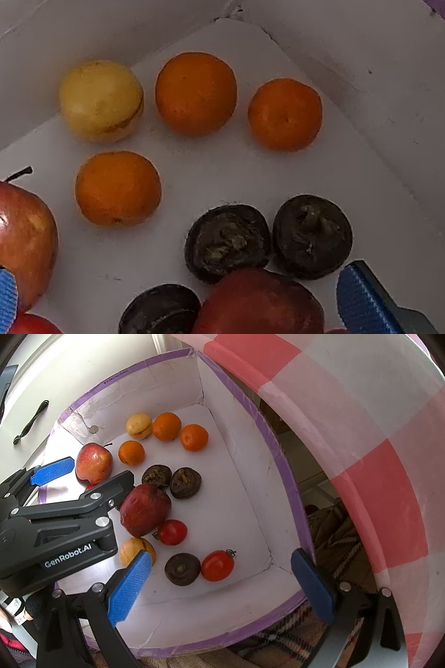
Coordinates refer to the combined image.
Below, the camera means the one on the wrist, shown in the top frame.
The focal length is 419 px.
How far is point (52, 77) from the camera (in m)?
0.252
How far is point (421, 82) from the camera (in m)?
0.205
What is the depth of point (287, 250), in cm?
22.8
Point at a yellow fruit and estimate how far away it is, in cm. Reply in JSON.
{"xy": [100, 100], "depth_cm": 24.5}
